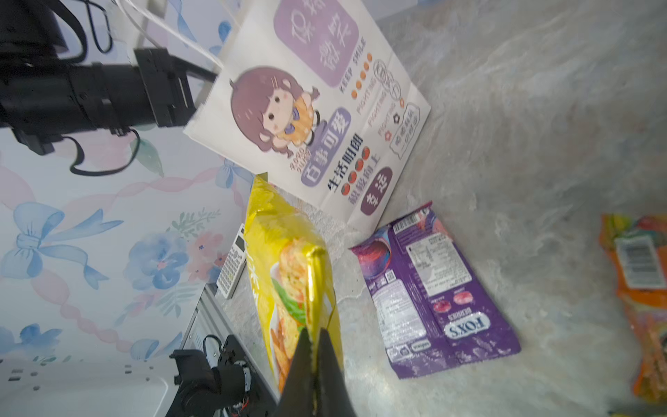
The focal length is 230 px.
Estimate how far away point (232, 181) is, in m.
0.666
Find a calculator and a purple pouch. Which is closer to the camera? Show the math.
Calculator: pixel (232, 268), depth ~ 59.2 cm
Purple pouch: pixel (445, 327), depth ~ 25.3 cm
Compare the depths: 25.3 < 59.2
Closer: purple pouch
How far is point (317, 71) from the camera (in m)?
0.219
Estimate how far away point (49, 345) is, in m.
0.496
